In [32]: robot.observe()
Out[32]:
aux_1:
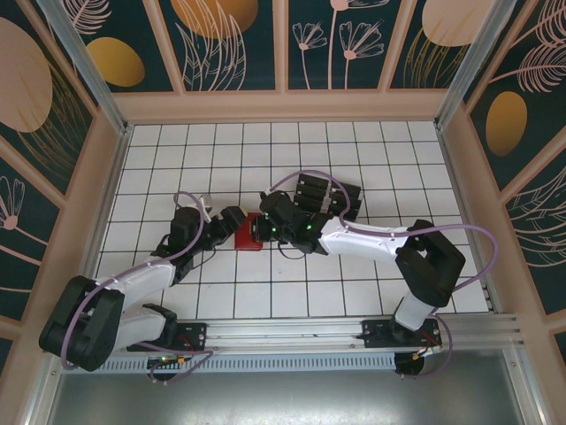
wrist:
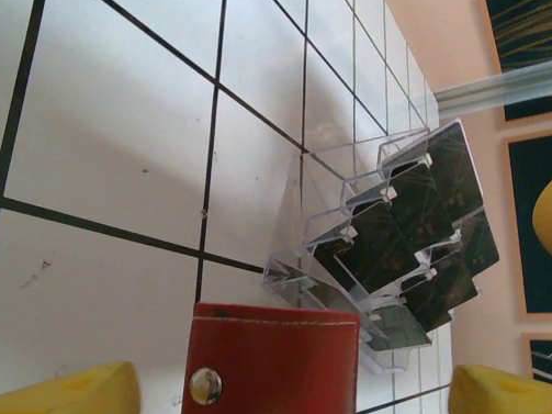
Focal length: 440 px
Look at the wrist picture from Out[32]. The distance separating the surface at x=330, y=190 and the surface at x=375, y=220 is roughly 4 inches.
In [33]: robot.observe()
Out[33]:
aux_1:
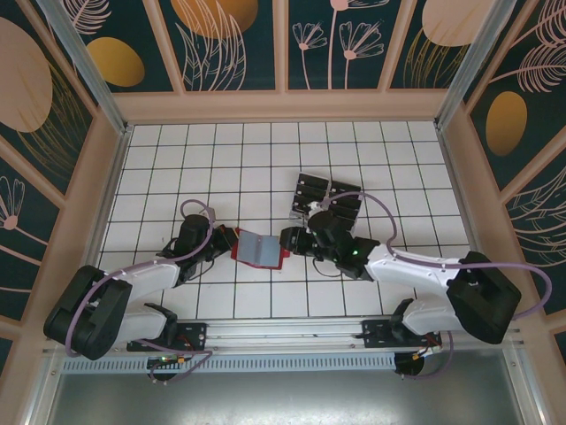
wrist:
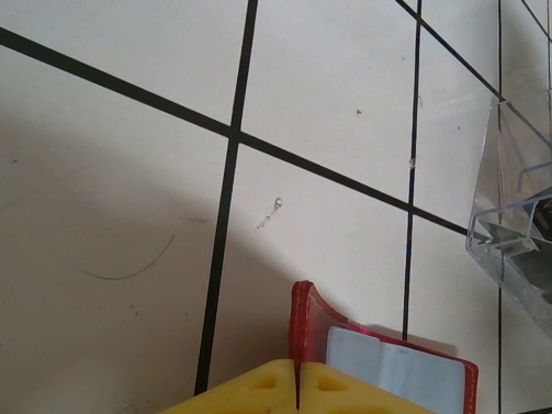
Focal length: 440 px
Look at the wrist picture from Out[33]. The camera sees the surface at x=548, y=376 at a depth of 11 inches.
